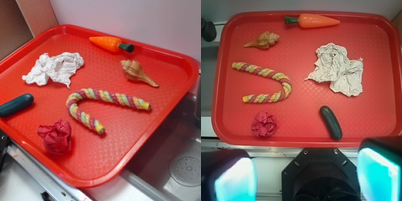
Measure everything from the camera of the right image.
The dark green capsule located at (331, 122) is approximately 2.4cm in width.
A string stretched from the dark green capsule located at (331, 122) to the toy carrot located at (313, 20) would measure 22.3cm.
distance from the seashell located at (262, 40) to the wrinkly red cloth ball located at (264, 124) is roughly 17.5cm
